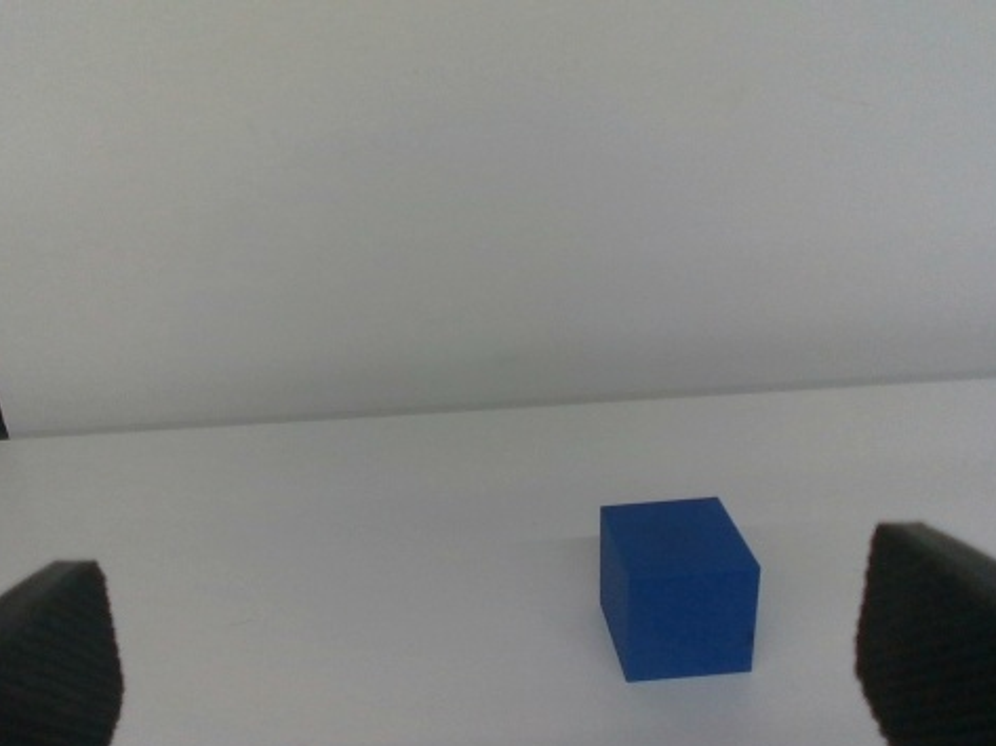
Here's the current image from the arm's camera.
State the distance between the gripper fingertips and the blue cube. Answer in cm. Reply in plain English.

The blue cube is located 25.2 cm from the end effector's fingertips.

